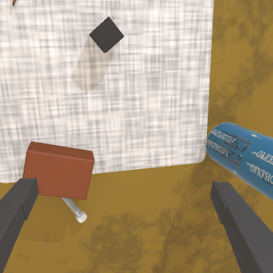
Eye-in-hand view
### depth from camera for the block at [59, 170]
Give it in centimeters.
27.8 cm

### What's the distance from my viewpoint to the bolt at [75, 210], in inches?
12.7 in

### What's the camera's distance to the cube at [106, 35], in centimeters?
26.5 cm

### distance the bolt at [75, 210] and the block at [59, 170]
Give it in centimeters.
6.9 cm

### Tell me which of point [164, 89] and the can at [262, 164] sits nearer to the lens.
The can at [262, 164]

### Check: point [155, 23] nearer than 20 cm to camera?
No

